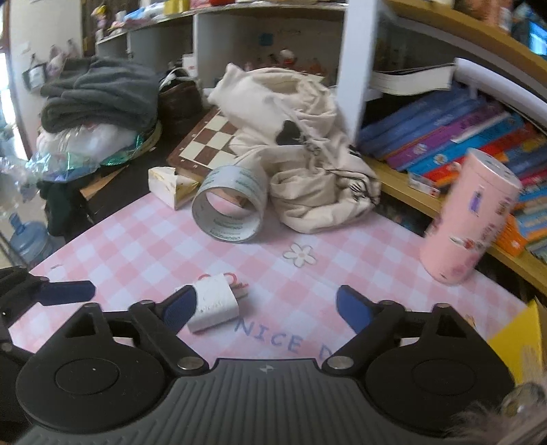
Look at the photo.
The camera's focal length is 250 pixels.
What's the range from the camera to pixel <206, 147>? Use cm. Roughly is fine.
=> 37cm
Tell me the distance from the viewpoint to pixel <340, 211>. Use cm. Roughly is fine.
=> 33cm
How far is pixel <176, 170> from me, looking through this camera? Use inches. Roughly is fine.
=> 15in
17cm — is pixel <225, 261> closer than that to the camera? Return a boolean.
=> False
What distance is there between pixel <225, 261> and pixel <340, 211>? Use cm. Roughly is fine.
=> 16cm
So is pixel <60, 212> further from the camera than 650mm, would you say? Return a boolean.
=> False
